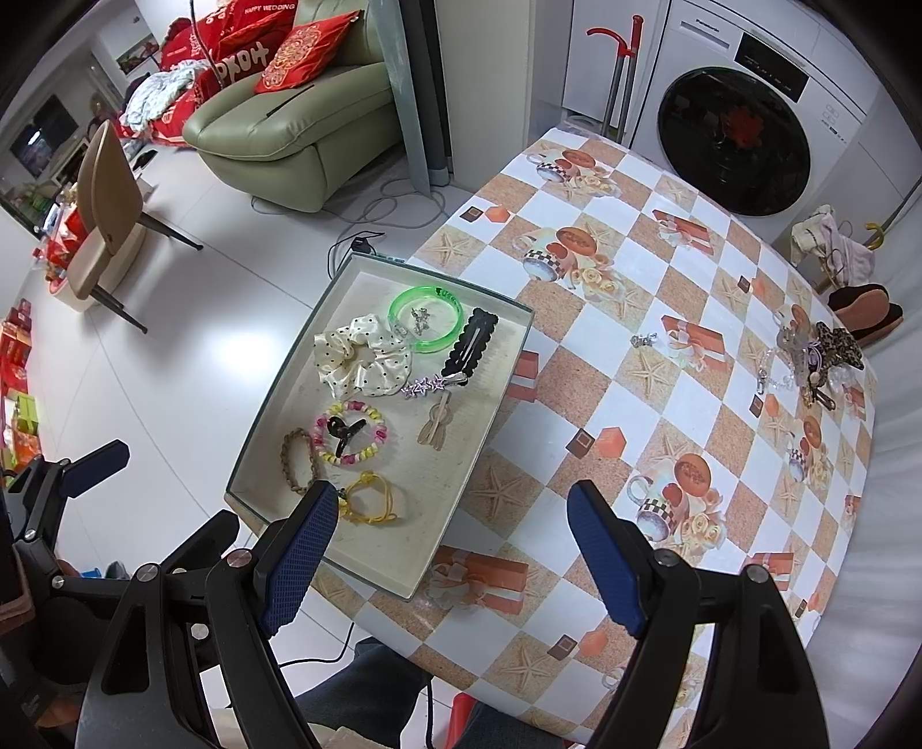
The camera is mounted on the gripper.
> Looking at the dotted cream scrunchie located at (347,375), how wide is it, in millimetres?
My estimate is 93 millimetres.
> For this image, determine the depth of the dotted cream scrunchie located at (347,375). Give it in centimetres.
The dotted cream scrunchie located at (347,375) sits about 32.5 centimetres away.
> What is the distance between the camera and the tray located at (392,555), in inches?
Maybe 11.9 inches.
